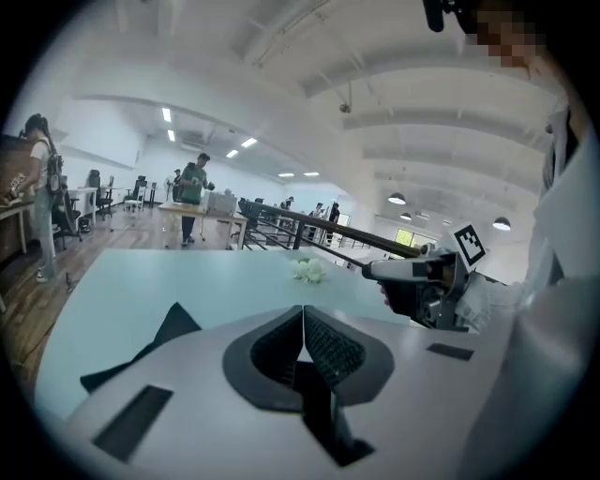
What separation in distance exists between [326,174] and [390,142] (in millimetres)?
2101

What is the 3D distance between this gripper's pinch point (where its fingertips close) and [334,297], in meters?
0.448

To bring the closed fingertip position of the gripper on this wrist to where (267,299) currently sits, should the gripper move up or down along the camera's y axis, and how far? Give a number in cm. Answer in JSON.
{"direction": "down", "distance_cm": 12.9}

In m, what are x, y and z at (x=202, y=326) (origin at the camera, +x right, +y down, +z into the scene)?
(-0.206, 0.185, 0.234)

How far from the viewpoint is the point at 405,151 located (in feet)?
10.172

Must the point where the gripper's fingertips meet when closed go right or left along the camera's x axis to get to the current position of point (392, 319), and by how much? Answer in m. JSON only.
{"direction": "right", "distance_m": 0.326}

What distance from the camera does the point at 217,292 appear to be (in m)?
0.358

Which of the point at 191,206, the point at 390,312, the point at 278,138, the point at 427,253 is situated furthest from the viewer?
the point at 278,138

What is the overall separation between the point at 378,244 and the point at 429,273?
0.824 metres

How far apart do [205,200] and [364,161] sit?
5.065 meters

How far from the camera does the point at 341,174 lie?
12.757 ft

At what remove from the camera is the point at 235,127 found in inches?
69.80

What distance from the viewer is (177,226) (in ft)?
9.607

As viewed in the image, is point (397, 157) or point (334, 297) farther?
point (397, 157)

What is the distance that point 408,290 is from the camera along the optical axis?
0.589 feet

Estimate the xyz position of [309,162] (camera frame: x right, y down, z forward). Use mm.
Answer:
(204, -1736, 2978)

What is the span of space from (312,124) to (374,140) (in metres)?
1.982

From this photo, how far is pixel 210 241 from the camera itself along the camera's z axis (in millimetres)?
2717

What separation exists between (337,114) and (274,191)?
3.546m

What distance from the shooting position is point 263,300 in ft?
1.281

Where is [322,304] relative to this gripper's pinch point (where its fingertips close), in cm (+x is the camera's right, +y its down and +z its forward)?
(6.3, 16.7, 33.7)

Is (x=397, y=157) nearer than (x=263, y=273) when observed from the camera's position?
No

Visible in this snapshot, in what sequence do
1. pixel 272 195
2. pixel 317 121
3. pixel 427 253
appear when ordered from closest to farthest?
1. pixel 427 253
2. pixel 317 121
3. pixel 272 195

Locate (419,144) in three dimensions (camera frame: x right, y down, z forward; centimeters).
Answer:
(303.2, -241.1, 256.8)

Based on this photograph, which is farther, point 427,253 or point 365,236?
point 365,236

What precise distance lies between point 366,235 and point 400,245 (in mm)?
242

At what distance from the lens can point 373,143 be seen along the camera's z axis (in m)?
3.487
